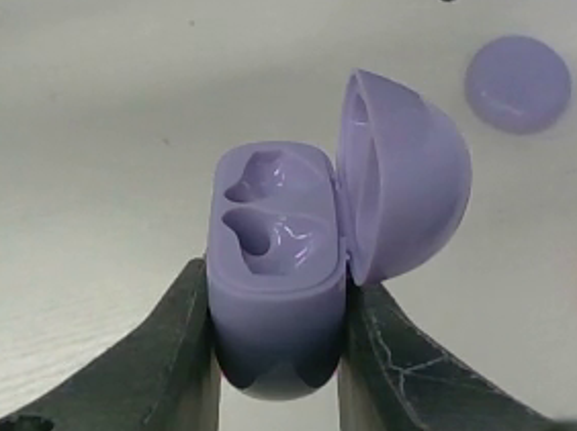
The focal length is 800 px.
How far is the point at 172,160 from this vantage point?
37.3 centimetres

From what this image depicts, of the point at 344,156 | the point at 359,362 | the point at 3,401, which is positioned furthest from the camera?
the point at 3,401

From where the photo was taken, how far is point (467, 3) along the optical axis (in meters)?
0.41

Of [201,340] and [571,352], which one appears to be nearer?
[201,340]

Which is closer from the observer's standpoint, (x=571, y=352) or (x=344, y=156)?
(x=344, y=156)

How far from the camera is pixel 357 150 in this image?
122mm

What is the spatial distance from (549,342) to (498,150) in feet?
0.30

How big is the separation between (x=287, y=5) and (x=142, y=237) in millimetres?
144

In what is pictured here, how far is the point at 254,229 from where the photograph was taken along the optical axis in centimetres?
12.3

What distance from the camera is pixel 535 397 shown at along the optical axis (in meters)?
0.33

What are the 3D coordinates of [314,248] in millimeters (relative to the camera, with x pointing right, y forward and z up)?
(4, 118, -5)

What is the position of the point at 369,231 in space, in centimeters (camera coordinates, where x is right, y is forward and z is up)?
(1.1, 11.2, -0.2)

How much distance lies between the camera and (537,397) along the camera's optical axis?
1.081ft

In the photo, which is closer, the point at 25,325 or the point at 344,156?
the point at 344,156

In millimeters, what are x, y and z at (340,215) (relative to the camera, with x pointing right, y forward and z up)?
(8, 124, 0)

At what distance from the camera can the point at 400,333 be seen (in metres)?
0.10

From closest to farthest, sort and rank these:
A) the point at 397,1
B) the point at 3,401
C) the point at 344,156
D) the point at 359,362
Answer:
the point at 359,362
the point at 344,156
the point at 3,401
the point at 397,1

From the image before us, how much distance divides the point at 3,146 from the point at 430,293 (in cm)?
21.0

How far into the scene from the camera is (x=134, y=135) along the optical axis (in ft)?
1.24

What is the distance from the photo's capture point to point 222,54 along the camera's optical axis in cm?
39.6

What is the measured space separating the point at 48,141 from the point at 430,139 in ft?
0.98

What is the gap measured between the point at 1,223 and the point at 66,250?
34 mm
